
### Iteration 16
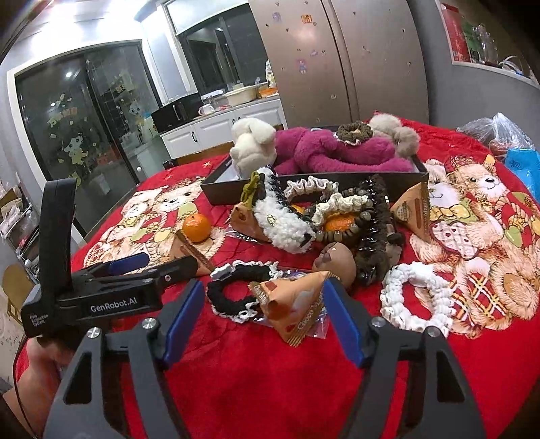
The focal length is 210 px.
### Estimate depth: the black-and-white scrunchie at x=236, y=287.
18.9 cm

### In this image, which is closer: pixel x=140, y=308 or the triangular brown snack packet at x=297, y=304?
pixel x=140, y=308


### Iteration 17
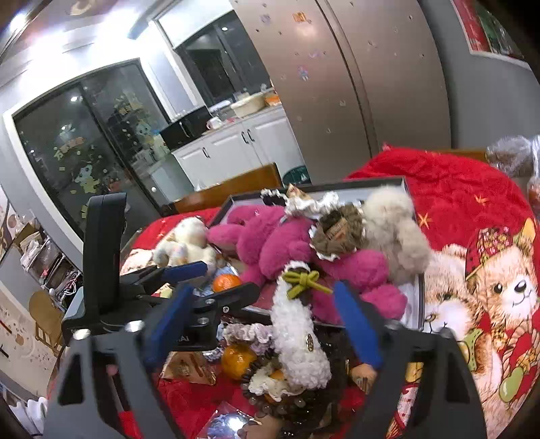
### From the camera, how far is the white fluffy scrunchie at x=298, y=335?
12.8 cm

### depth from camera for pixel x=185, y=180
224.6 cm

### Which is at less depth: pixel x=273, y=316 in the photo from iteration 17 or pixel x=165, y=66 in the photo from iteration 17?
pixel x=273, y=316 in the photo from iteration 17

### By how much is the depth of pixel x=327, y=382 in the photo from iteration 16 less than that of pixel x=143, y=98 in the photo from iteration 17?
160.7 cm

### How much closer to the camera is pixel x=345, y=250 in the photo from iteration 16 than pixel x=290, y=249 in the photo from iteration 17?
5.6 cm

